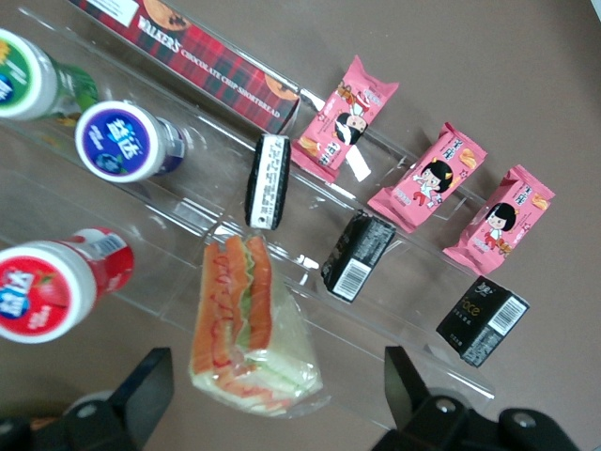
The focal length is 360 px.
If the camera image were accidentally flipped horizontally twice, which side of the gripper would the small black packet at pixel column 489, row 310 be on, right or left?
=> right
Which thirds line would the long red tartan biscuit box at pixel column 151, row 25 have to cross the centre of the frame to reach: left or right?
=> right
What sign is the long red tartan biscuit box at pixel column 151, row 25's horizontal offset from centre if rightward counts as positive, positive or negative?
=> negative
